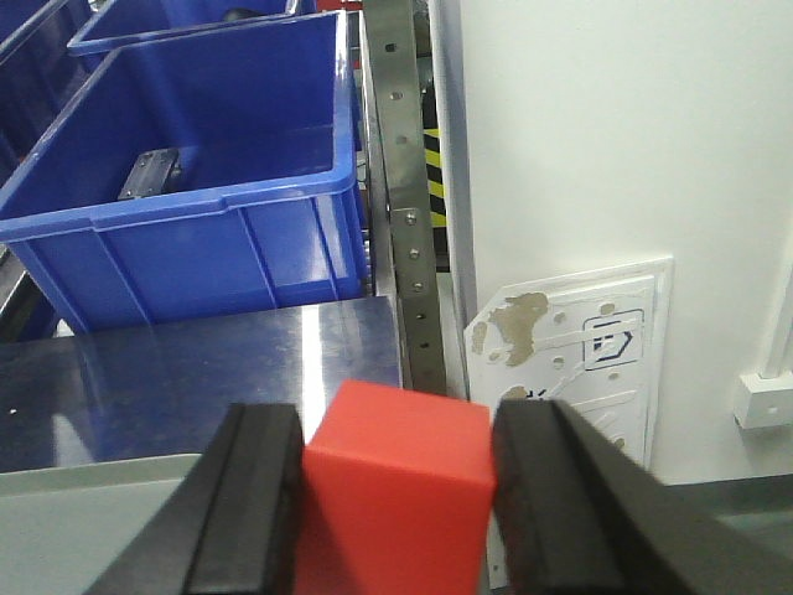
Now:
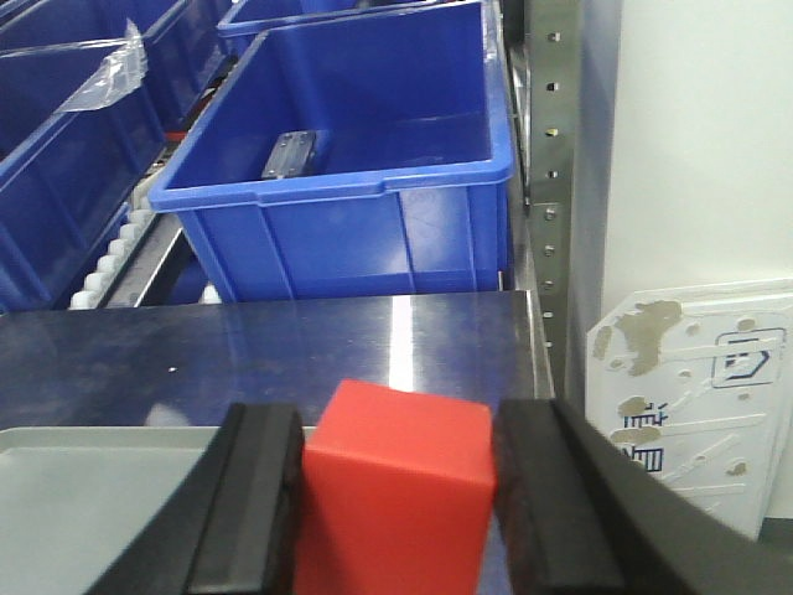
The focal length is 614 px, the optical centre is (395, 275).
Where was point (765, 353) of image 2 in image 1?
[627, 334]
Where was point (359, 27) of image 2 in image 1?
[216, 42]
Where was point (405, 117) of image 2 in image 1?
[274, 129]
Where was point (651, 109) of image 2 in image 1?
[497, 113]
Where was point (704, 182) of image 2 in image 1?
[554, 179]
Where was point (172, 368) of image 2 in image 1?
[13, 410]
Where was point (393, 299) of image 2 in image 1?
[251, 315]
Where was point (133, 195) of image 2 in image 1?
out of view
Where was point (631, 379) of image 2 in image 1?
[509, 370]
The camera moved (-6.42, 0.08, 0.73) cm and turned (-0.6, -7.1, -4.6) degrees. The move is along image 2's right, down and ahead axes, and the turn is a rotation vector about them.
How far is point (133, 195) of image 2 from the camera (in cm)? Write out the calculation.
In image 1: out of view, so can't triangulate
Depth ≈ 94.3 cm
